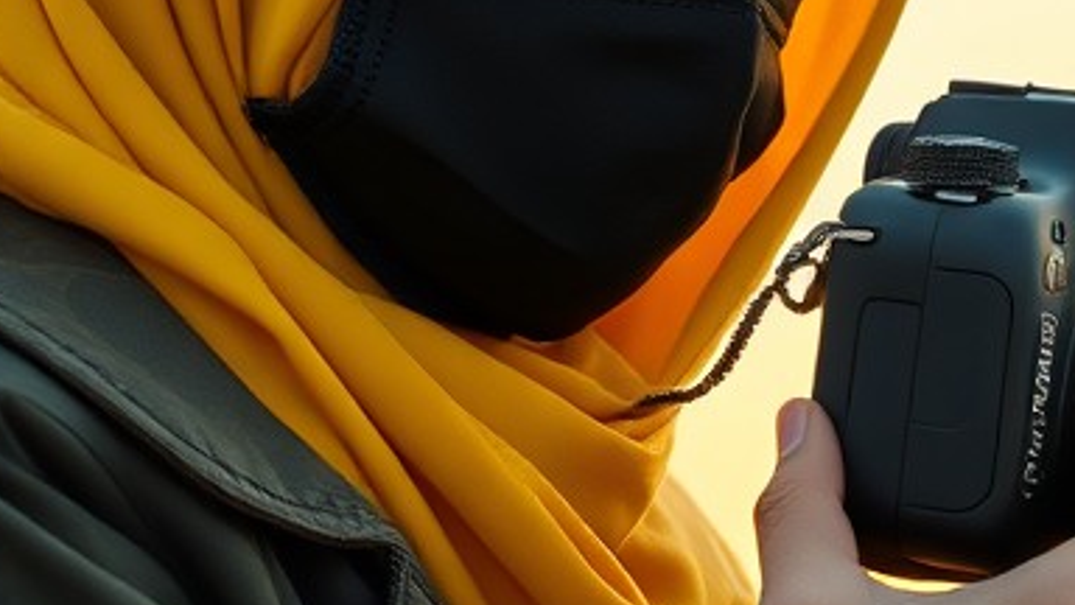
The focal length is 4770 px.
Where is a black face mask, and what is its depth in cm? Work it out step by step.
Location: (536, 105)
Endpoints: (303, 186), (799, 1)
Apparent span = sqrt((799 - 303)**2 + (186 - 1)**2) = 529 px
True span ~ 12.6 cm
Distance = focal length * true span / apparent span = 4770 * 12.6 / 529 = 113.6 cm
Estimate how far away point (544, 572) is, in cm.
108.7
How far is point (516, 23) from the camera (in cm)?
112.6
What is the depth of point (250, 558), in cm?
101.0
